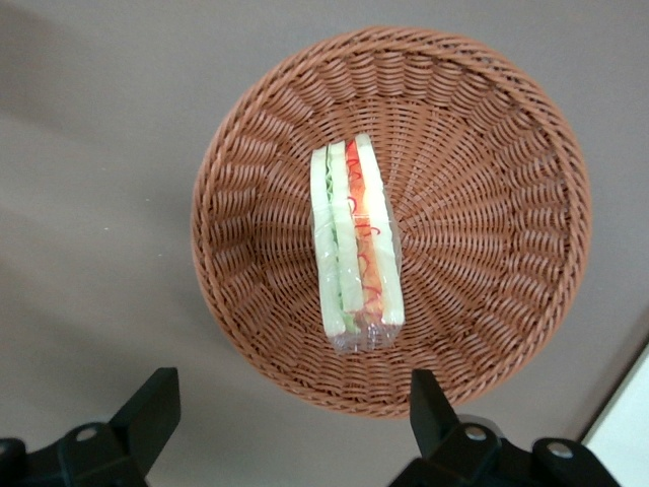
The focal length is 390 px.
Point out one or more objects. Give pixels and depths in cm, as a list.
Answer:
- basket (486, 203): 32.0 cm

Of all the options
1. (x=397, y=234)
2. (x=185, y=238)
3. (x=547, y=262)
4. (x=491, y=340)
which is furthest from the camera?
(x=185, y=238)

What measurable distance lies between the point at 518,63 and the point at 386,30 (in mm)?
124

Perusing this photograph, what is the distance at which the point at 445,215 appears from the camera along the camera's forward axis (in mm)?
322

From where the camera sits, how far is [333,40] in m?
0.262

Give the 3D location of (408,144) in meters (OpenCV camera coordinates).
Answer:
(0.064, -0.083, 0.313)

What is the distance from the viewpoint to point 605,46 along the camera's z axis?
1.004ft

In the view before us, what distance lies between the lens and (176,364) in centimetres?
38.1

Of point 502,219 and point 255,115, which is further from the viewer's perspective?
point 502,219

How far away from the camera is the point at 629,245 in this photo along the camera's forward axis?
0.338m

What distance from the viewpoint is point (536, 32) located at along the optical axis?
12.05 inches

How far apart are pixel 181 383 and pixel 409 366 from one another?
0.221 metres

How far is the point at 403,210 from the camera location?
12.70 inches

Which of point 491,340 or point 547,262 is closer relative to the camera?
point 547,262

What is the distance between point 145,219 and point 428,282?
0.256 metres

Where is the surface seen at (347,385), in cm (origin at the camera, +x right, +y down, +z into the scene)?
(1.7, 11.5, 33.2)

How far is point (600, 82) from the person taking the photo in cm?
31.2

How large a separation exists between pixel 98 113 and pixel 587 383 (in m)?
0.502
